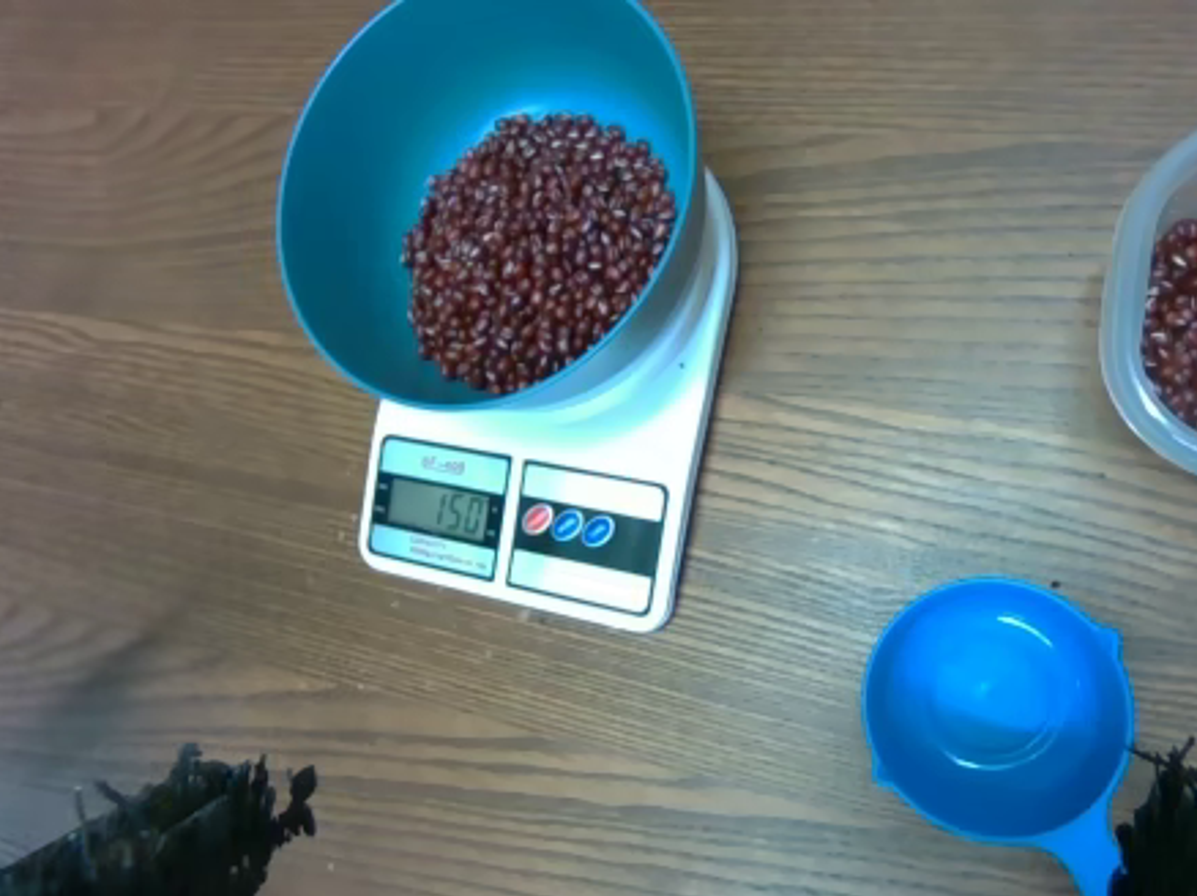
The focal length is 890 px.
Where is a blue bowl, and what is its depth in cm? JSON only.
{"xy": [449, 66], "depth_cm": 35.8}
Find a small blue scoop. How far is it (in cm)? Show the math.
Position in the image: (1001, 728)
Endpoints: (964, 835), (1098, 623)
Span in the image = sqrt((1098 - 964)**2 + (835 - 623)**2) = 251 px
True span ~ 8.4 cm
Depth = focal length * true span / span in the image = 890 * 8.4 / 251 = 29.8 cm
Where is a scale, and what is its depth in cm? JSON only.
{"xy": [528, 504], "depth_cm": 38.5}
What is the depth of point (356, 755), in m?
0.416
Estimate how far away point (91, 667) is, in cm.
46.6
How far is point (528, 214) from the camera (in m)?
0.358
